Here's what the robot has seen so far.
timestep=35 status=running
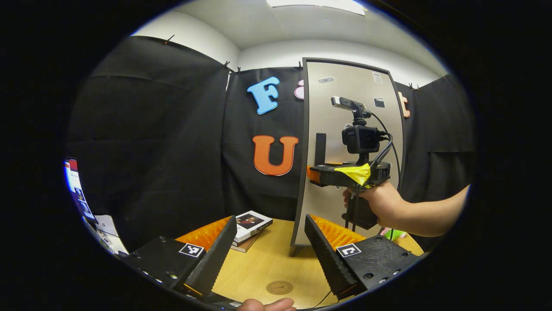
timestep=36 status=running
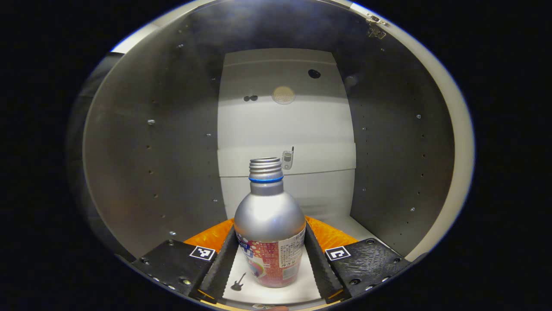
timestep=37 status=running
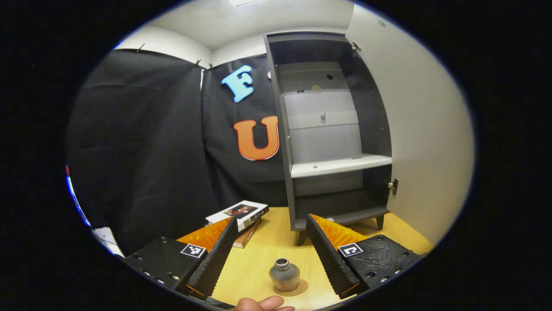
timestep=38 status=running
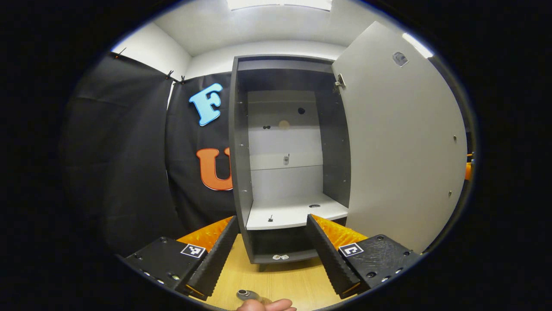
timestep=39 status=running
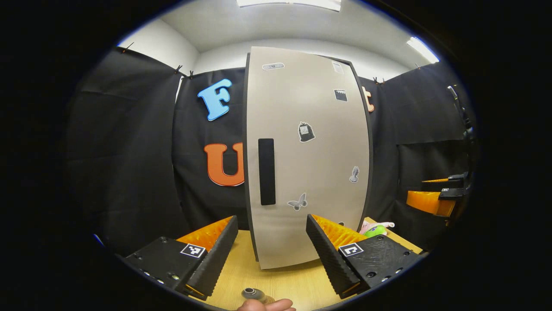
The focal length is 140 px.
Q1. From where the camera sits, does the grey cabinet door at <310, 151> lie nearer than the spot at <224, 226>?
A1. no

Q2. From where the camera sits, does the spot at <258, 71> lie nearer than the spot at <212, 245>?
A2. no

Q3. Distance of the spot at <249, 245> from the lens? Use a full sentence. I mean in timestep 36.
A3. The image puts the spot at <249, 245> at a depth of 3.4 in.

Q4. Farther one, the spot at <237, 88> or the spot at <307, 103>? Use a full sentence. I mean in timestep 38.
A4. Between the spot at <237, 88> and the spot at <307, 103>, the more distant from the lens is the spot at <307, 103>.

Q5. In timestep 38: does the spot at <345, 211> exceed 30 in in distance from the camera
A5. no

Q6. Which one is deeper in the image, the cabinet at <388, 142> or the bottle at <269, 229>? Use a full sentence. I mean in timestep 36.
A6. When the bottle at <269, 229> and the cabinet at <388, 142> are compared by camera distance, the farther is the cabinet.

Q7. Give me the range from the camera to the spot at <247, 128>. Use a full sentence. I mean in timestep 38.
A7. The distance between the camera and the spot at <247, 128> comes out to 23.9 in.

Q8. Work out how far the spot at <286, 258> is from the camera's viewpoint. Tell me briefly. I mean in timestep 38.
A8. The spot at <286, 258> is at a depth of 14.6 in.

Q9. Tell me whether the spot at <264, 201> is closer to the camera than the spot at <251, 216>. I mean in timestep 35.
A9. no

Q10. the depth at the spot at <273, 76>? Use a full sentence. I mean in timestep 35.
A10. From the lens, the spot at <273, 76> is about 36.2 in away.

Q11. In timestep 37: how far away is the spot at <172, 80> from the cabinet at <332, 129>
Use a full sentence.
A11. The real-world distance between the cabinet at <332, 129> and the spot at <172, 80> is approximately 41.8 in.

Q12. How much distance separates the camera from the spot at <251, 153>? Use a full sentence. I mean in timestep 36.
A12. The estimated depth of the spot at <251, 153> from the camera is 12.3 in.

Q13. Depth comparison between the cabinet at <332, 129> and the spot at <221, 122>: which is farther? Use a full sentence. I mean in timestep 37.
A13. Of the two, the cabinet at <332, 129> and the spot at <221, 122>, the farther is the spot at <221, 122>.

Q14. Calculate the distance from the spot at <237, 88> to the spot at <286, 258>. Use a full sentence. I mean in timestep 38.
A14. Going straight from the spot at <237, 88> to the spot at <286, 258> covers 26.9 in.

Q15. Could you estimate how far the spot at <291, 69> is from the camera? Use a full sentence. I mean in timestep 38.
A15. From the lens, the spot at <291, 69> is about 15.4 in away.

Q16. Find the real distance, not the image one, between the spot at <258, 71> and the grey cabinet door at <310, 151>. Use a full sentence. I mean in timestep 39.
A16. The 3D distance between the spot at <258, 71> and the grey cabinet door at <310, 151> comes to 11.9 in.

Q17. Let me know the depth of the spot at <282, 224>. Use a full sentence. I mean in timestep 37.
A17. The distance from the camera to the spot at <282, 224> is 23.8 in.

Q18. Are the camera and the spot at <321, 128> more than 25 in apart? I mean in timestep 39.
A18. no

